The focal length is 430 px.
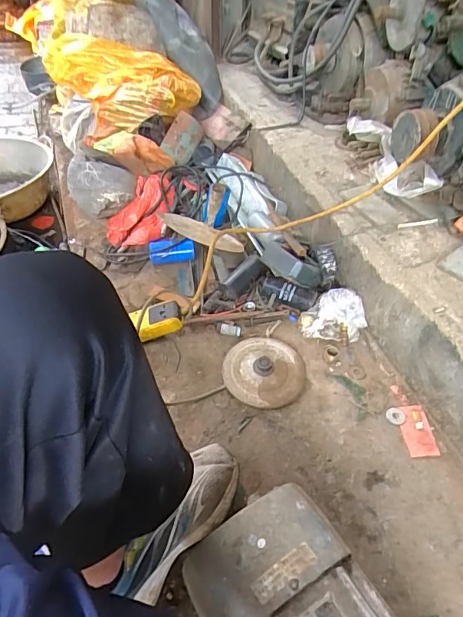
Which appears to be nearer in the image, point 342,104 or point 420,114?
point 420,114

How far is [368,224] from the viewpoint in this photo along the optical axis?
0.85m

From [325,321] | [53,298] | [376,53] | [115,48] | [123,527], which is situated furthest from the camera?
[115,48]

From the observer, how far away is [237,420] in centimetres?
73.6

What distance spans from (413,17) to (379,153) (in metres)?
0.26

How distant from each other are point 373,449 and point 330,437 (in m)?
0.07

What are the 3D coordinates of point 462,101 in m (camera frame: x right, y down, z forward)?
(0.400, -0.359, 0.747)

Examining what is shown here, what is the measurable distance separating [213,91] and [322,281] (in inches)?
31.96

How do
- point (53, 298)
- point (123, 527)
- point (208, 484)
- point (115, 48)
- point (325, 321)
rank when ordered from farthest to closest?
point (115, 48)
point (325, 321)
point (208, 484)
point (123, 527)
point (53, 298)

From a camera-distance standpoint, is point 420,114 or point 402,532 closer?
point 402,532

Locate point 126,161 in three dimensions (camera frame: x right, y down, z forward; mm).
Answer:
(-271, -379, 1109)

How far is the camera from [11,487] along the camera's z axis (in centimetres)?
25.7

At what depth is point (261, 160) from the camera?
1148 millimetres

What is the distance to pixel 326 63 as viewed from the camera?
42.28 inches

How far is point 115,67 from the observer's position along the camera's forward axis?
1338 millimetres

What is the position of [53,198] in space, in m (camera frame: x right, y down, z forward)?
(-0.630, -0.389, 1.526)

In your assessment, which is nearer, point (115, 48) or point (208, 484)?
point (208, 484)

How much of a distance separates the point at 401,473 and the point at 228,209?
2.282ft

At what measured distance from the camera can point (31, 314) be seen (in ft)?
0.81

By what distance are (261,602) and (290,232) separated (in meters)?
0.73

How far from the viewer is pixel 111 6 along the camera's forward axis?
1375mm

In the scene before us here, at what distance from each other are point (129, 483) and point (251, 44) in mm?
1432

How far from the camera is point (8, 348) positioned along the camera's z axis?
0.24 meters
